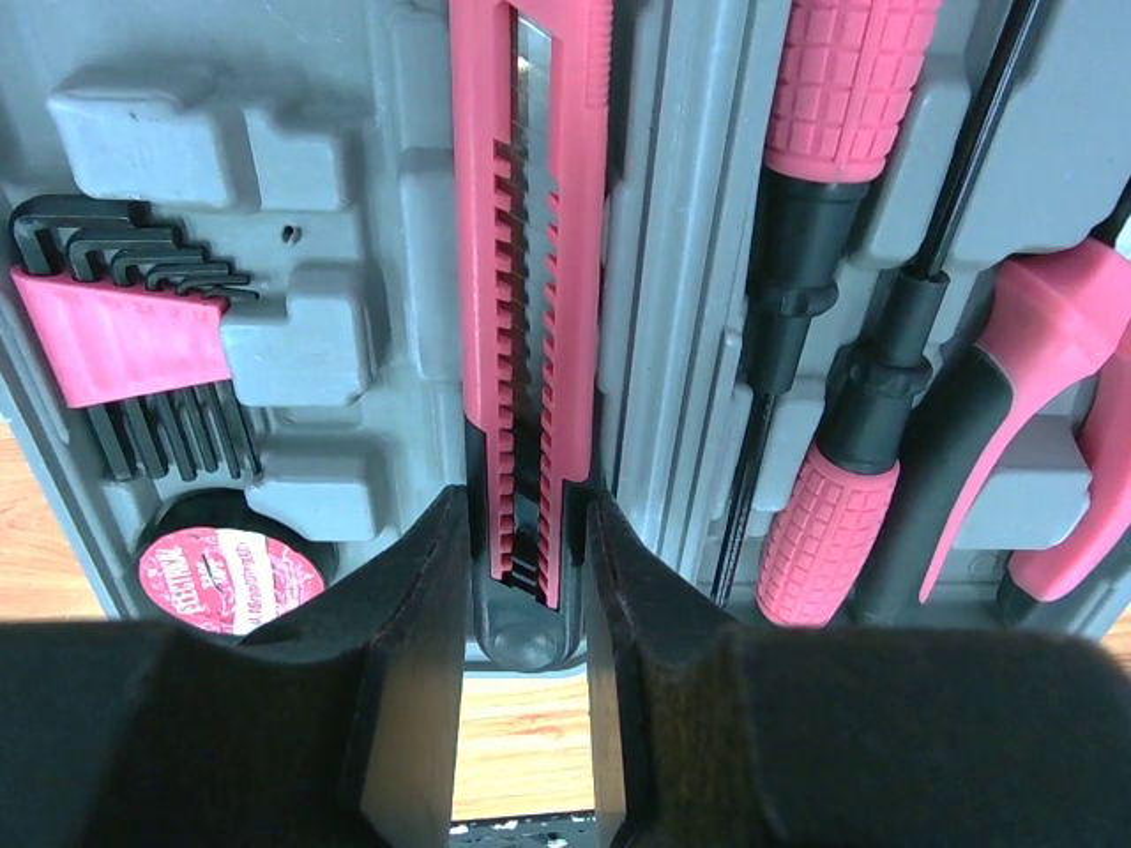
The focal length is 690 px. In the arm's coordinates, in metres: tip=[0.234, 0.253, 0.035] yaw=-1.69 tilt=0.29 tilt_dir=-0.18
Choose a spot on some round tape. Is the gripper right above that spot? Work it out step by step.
Round tape: at (218, 578)
Where the gripper would land: (530, 509)
Error right in the picture ≈ -0.074 m
Error up in the picture ≈ -0.022 m
Picture right, in the arm's axes = (cos(yaw), sin(yaw)) = (cos(-1.69), sin(-1.69)) = (-0.119, -0.993)
Picture up, in the arm's axes = (-sin(yaw), cos(yaw)) = (0.993, -0.119)
Move = error right × picture right + error up × picture up = -0.074 × (-0.119, -0.993) + (-0.022) × (0.993, -0.119) = (-0.013, 0.076) m
Target = tip + move = (0.234, 0.253) + (-0.013, 0.076) = (0.221, 0.329) m
Length of the move = √((-0.013)² + 0.076²) = 0.077 m
Lined up (within 0.02 m)? 0.077 ≥ 0.02, so no
